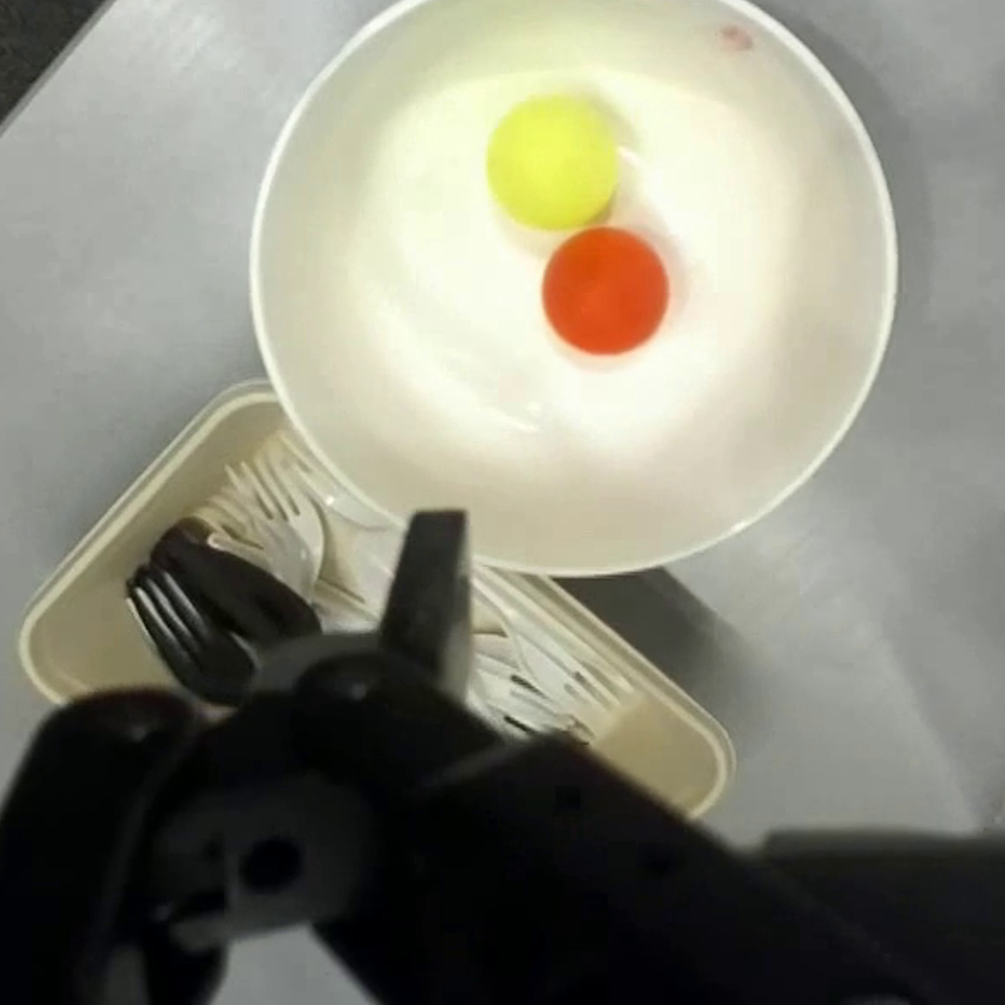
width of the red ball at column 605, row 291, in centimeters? about 3.8 centimeters
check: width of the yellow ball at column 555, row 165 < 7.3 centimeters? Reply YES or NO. YES
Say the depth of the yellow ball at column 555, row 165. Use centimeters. about 36.3 centimeters
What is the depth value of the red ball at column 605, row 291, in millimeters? about 378 millimeters
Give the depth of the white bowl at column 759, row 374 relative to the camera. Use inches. about 15.3 inches
